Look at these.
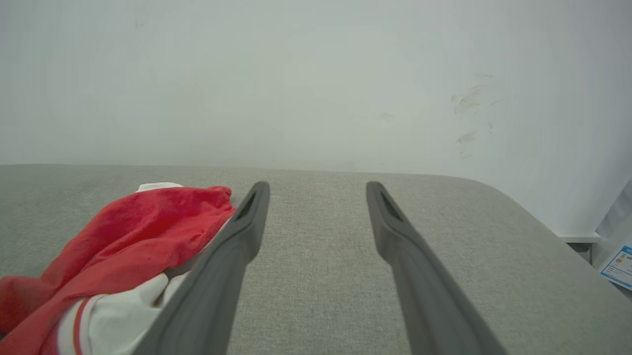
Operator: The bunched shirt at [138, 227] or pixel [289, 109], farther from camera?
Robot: That's pixel [289, 109].
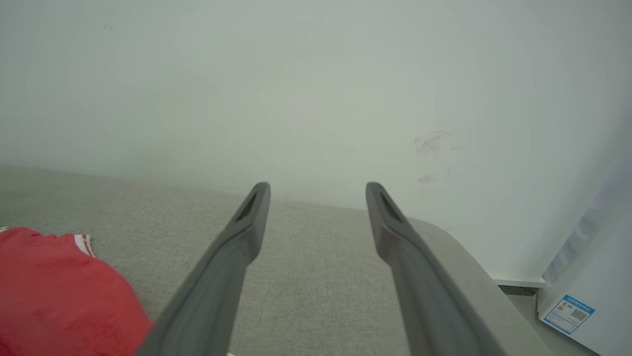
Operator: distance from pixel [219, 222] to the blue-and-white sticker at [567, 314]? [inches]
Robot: They're about 39.6 in apart.
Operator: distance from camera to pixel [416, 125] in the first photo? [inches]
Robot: It's 22.5 in away.
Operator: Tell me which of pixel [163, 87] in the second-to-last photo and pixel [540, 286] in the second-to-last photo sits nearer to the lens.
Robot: Pixel [540, 286] in the second-to-last photo.
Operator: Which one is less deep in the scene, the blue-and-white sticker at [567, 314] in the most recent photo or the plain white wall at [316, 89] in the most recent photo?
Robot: The plain white wall is in front.
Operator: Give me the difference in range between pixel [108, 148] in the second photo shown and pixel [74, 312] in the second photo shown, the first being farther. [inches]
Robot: Pixel [108, 148] in the second photo shown sits 15.6 in further back.
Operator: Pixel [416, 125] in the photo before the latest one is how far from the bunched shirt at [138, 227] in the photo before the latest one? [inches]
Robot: Somewhere around 22.1 in.
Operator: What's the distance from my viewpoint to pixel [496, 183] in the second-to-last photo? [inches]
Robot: Estimated at 24.7 in.
